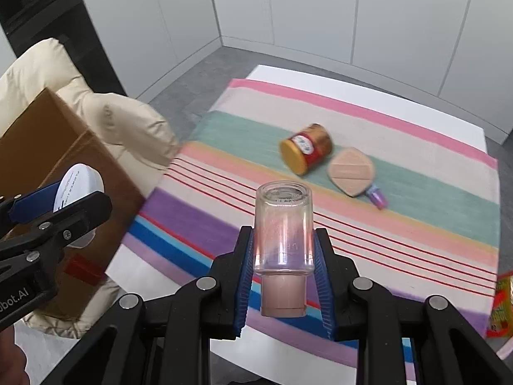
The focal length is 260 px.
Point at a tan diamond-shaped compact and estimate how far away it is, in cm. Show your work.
Position in the image: (351, 170)
Edges: (335, 154), (369, 188)
Apparent size = sqrt((369 - 335)**2 + (188 - 154)**2) = 48 px
True size ~ 6.8 cm
Depth = focal length * true size / apparent size = 260 * 6.8 / 48 = 36.8 cm
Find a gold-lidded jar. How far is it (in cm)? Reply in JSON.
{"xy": [306, 154], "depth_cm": 35.5}
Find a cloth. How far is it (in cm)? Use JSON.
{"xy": [425, 207], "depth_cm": 34.2}
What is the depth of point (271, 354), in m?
0.247
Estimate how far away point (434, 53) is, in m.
0.889
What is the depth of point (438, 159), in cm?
38.9
